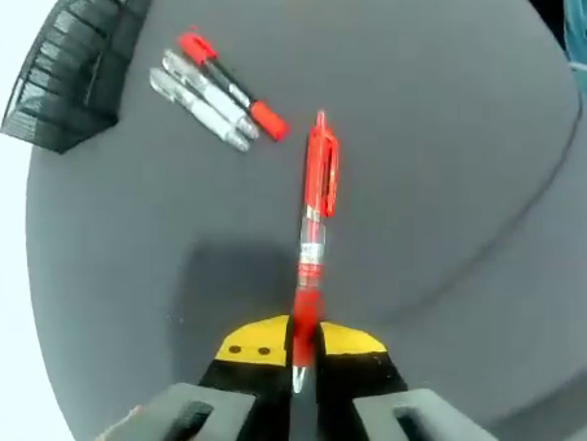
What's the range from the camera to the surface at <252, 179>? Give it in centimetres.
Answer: About 15.9 cm
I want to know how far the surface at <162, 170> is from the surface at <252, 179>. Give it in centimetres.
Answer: About 7.6 cm
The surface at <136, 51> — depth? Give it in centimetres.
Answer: About 21.5 cm
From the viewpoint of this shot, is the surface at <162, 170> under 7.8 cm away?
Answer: No
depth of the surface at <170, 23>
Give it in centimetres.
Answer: About 20.4 cm
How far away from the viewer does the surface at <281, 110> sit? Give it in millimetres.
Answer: About 157 mm
